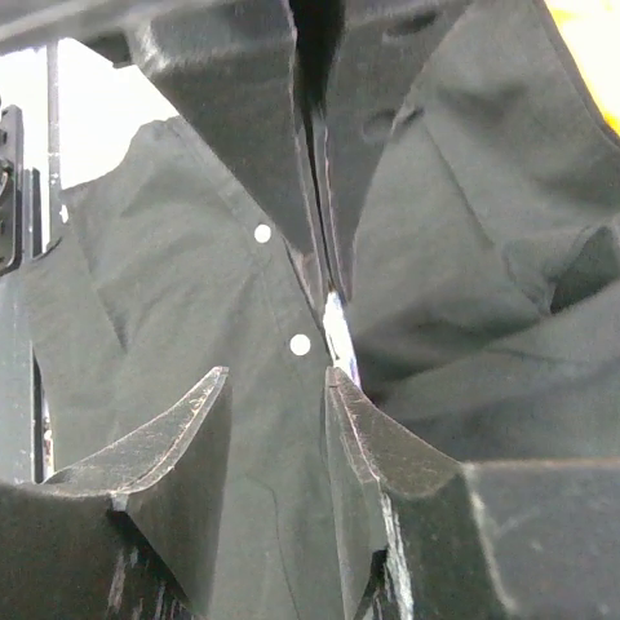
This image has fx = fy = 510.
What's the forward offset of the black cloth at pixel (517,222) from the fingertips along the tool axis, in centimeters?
about 14.2 centimeters
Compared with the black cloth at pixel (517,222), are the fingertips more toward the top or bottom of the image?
bottom
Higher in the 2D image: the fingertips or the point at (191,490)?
the fingertips
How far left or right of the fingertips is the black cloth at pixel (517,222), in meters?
right by 0.132 meters
